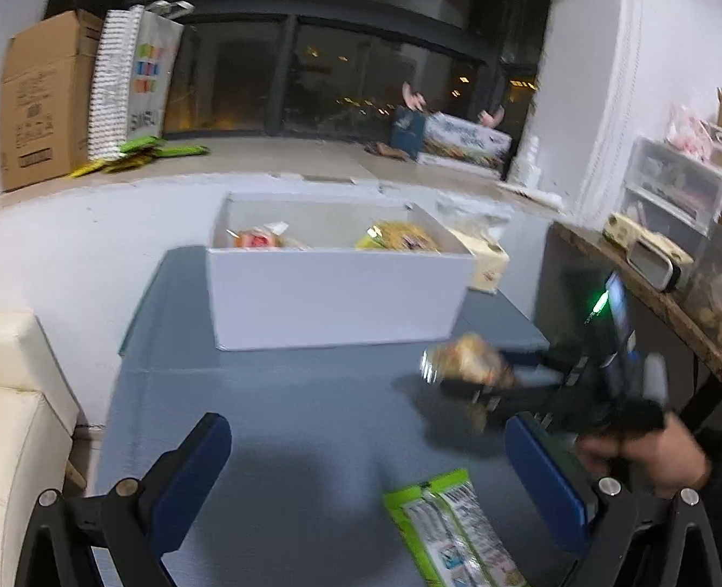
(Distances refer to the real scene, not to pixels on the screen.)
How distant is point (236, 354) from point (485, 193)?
0.63m

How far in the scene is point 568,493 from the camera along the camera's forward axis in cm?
6.1

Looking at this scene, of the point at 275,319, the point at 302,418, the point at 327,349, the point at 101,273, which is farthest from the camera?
the point at 101,273

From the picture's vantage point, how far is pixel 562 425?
0.17m

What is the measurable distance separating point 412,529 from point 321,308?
224 millimetres

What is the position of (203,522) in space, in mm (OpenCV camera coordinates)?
(-117, 163, 179)

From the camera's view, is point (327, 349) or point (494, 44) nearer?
point (327, 349)

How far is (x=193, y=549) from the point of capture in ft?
0.52

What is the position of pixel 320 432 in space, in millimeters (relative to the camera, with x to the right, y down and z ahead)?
(-36, 121, 272)

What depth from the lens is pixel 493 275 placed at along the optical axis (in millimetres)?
525

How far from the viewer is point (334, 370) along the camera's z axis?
0.34 metres

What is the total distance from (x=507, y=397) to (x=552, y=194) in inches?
30.08

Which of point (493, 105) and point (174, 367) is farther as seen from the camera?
point (493, 105)

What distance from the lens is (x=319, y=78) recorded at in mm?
893

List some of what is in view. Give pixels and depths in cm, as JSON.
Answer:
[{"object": "green snack packet", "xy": [457, 550], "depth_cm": 17.5}]

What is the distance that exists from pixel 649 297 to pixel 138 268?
967mm

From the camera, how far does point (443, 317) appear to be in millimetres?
394

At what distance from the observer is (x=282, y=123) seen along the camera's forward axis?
0.95 metres
